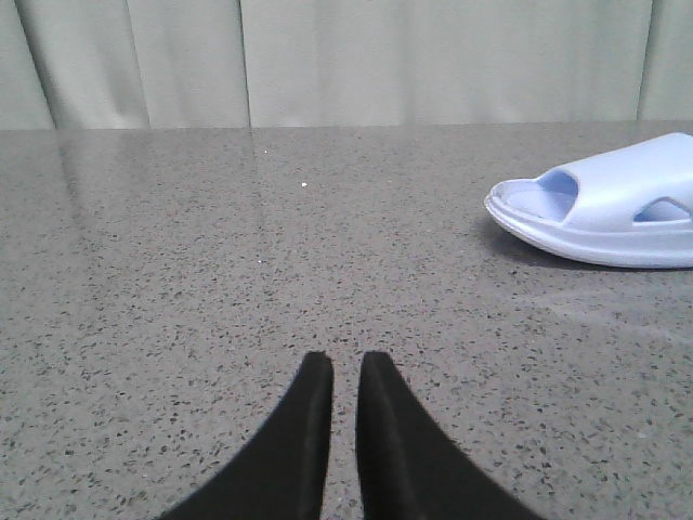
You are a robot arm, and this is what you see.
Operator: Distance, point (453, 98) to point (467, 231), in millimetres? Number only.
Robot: 291
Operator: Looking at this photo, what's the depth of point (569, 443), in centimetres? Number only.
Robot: 19.8
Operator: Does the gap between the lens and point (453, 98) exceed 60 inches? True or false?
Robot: false
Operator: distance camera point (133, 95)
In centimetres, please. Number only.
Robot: 60.1
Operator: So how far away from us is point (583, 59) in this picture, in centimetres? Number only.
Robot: 57.8
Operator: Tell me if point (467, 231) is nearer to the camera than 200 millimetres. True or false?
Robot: false
